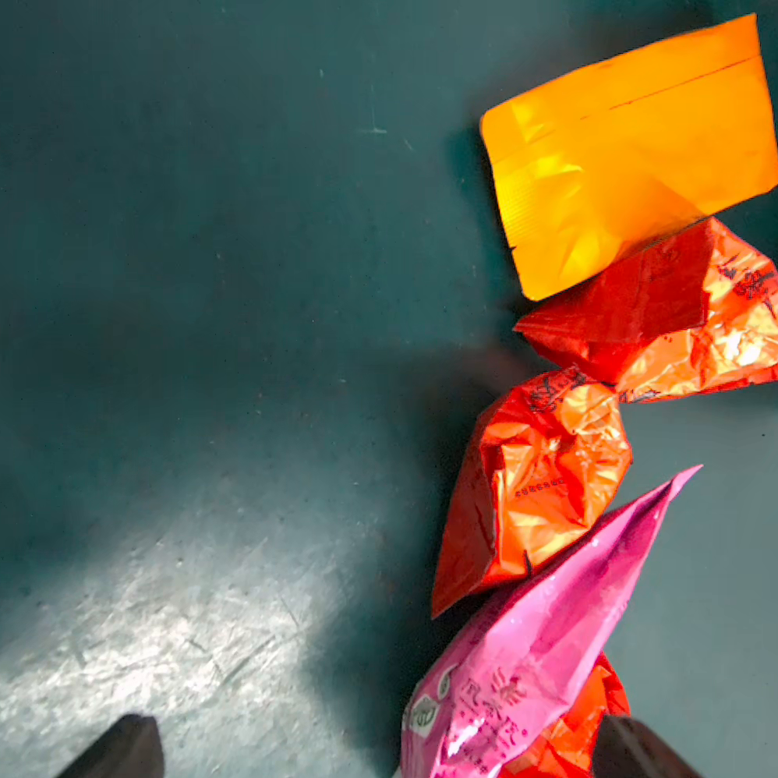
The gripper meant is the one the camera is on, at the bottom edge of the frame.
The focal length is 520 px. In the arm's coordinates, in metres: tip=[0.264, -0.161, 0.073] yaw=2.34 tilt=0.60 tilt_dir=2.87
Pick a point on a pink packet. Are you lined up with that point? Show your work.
Pink packet: pixel (514, 667)
Spot straight below the gripper: (267, 607)
Error right in the picture ≈ 0.060 m
Error up in the picture ≈ -0.017 m
Picture right, in the arm's axes = (cos(yaw), sin(yaw)) = (cos(2.34), sin(2.34)) = (-0.696, 0.718)
Picture up, in the arm's axes = (-sin(yaw), cos(yaw)) = (-0.718, -0.696)
Move = error right × picture right + error up × picture up = 0.060 × (-0.696, 0.718) + (-0.017) × (-0.718, -0.696) = (-0.030, 0.055) m
Target = tip + move = (0.264, -0.161) + (-0.030, 0.055) = (0.234, -0.106) m
Length of the move = √((-0.030)² + 0.055²) = 0.063 m
Lined up (within 0.02 m)? 0.063 ≥ 0.02, so no
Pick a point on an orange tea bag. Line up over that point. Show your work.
Orange tea bag: pixel (639, 144)
Spot straight below the gripper: (267, 607)
Error right in the picture ≈ 0.119 m
Error up in the picture ≈ 0.129 m
Picture right, in the arm's axes = (cos(yaw), sin(yaw)) = (cos(2.34), sin(2.34)) = (-0.696, 0.718)
Picture up, in the arm's axes = (-sin(yaw), cos(yaw)) = (-0.718, -0.696)
Move = error right × picture right + error up × picture up = 0.119 × (-0.696, 0.718) + 0.129 × (-0.718, -0.696) = (-0.175, -0.004) m
Target = tip + move = (0.264, -0.161) + (-0.175, -0.004) = (0.089, -0.165) m
Length of the move = √((-0.175)² + (-0.004)²) = 0.175 m
Already lined up (within 0.02 m)? 0.175 ≥ 0.02, so no
